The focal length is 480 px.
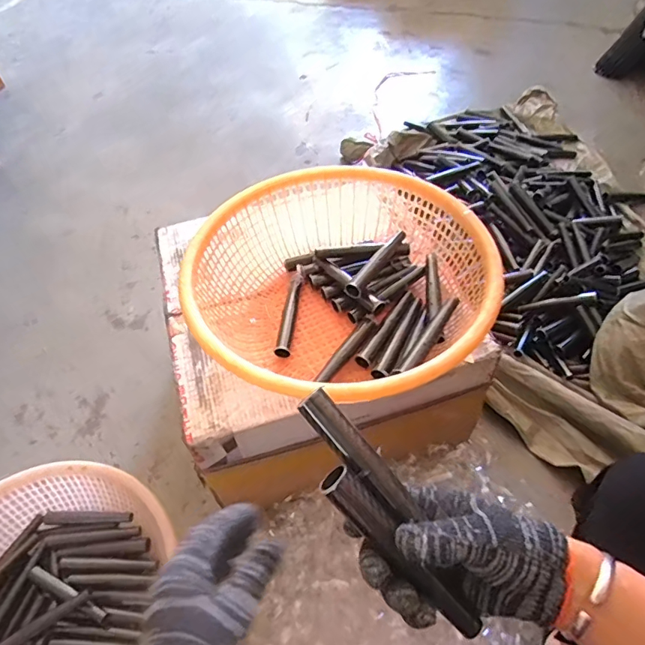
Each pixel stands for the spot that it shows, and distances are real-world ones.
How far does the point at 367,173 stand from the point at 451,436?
492 mm

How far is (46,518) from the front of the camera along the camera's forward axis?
81.5 centimetres

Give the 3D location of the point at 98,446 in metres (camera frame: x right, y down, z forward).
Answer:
(-0.431, 0.239, 0.933)

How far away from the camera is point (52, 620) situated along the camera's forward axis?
2.299ft

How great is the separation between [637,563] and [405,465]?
0.389 meters

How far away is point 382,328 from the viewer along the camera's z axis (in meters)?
0.693

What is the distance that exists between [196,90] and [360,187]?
1.219 meters

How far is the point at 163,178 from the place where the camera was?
4.663 feet

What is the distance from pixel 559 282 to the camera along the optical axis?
1.001 metres

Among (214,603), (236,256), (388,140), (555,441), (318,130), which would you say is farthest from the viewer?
(318,130)

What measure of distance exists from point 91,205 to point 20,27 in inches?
57.82

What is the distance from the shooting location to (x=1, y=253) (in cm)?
126.9

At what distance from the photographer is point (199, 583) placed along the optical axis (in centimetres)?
31.6

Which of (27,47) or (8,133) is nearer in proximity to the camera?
(8,133)

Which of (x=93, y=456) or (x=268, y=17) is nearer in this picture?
(x=93, y=456)

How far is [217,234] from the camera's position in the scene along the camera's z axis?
705mm

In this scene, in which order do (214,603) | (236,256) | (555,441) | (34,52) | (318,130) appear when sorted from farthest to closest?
(34,52), (318,130), (555,441), (236,256), (214,603)

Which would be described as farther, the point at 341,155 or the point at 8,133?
the point at 8,133

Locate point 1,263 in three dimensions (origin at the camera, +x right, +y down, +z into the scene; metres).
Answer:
(-0.823, -0.151, 1.240)

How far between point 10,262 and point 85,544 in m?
0.799

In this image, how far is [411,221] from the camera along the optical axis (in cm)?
76.8

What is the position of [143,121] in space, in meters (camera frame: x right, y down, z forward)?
(-0.592, -0.664, 1.603)

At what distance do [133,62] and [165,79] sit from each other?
0.178m
